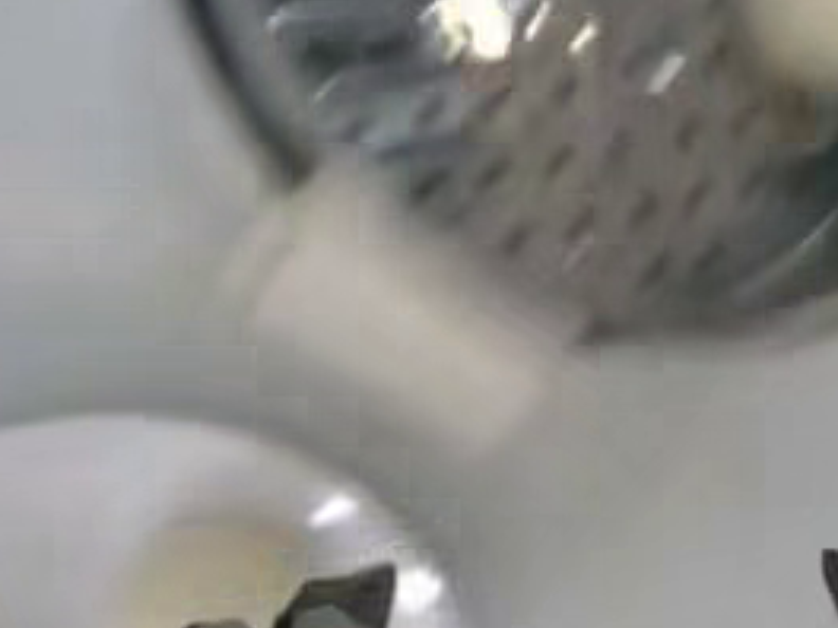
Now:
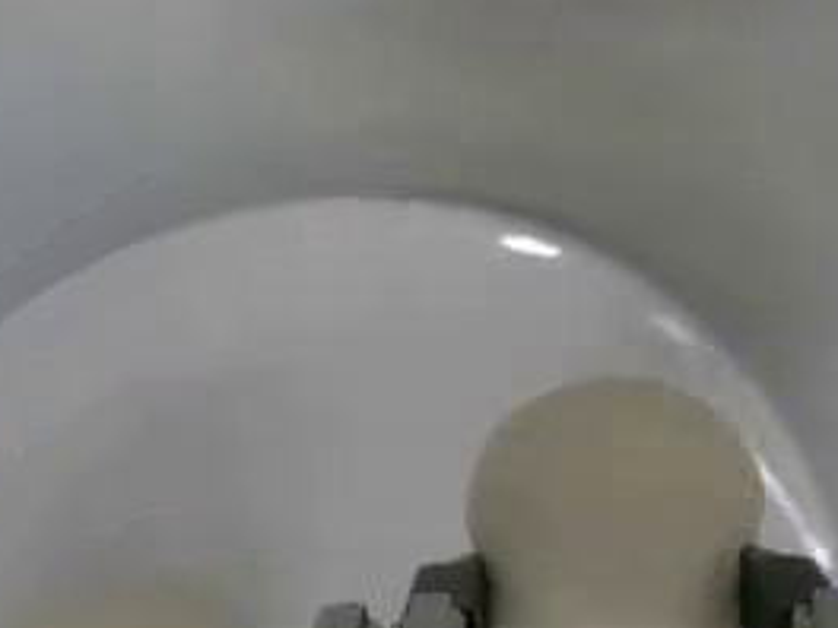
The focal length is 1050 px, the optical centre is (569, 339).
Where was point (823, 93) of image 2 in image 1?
[568, 414]
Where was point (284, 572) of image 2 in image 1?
out of view
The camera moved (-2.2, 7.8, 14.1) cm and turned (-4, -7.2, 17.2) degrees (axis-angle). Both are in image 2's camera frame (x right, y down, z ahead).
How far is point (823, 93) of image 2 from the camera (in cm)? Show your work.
In image 1: (568, 414)
Lens distortion: small
With the camera's turn undone = (568, 414) rotated by (4, 7.2, -17.2) degrees = (710, 319)
Parallax in y = 319 - 93 = 226 px
Pixels from centre = 319 - 339 = -20 px
Depth = (focal length · move down - pixels from centre · move ahead) / parallax = (1050 · 7.8 - (-20) · 14.1) / 226 = (8190 - (-282)) / 226 = 8472 / 226 = 37.5 cm
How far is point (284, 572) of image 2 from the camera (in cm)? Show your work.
In image 1: out of view, so can't triangulate
Depth by eye ≈ 30.8 cm
